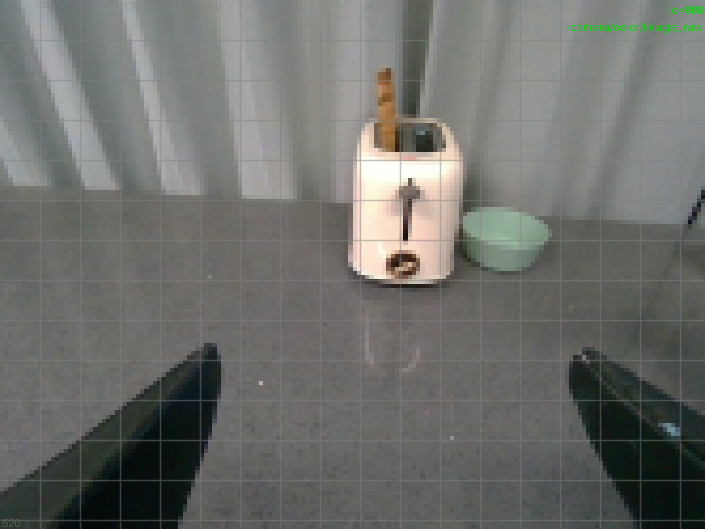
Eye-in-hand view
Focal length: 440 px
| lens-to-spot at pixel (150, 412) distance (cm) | 7.5 |
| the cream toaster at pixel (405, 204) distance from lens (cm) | 48.0 |
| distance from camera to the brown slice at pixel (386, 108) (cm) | 52.3 |
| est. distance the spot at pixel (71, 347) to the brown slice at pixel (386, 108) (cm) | 44.0 |
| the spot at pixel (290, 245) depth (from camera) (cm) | 65.9 |
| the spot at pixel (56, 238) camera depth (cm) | 66.9 |
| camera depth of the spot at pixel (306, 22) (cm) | 64.4 |
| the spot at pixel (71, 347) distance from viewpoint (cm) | 46.1 |
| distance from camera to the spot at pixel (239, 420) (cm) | 38.3 |
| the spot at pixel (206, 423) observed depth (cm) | 9.2 |
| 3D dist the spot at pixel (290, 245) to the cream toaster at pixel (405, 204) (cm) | 23.6 |
